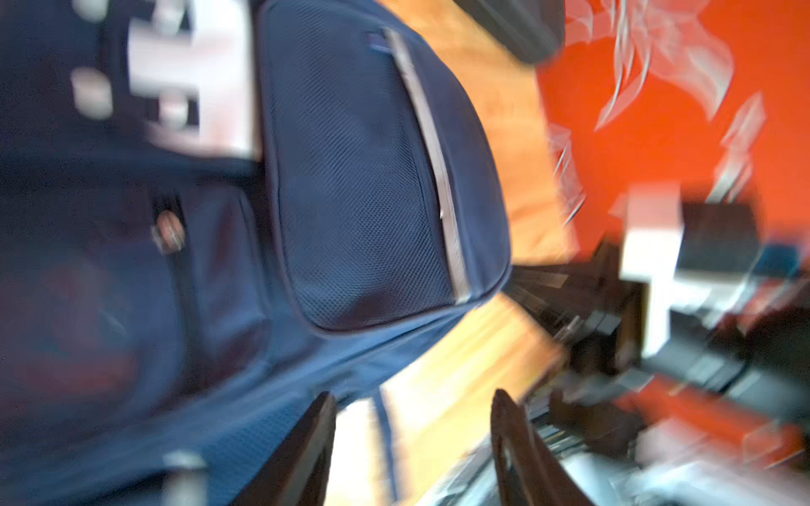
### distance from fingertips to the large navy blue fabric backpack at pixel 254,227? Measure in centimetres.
13.1 centimetres

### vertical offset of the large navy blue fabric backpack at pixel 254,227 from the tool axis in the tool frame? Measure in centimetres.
2.1 centimetres up

